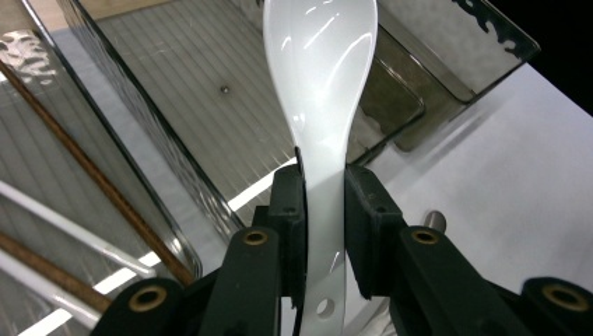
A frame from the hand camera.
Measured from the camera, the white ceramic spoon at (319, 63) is 8.8cm away.
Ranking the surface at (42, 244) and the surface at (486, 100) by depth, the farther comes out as the surface at (486, 100).
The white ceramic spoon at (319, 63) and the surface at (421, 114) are 13.9cm apart.
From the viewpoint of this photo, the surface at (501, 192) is 29.7cm away.
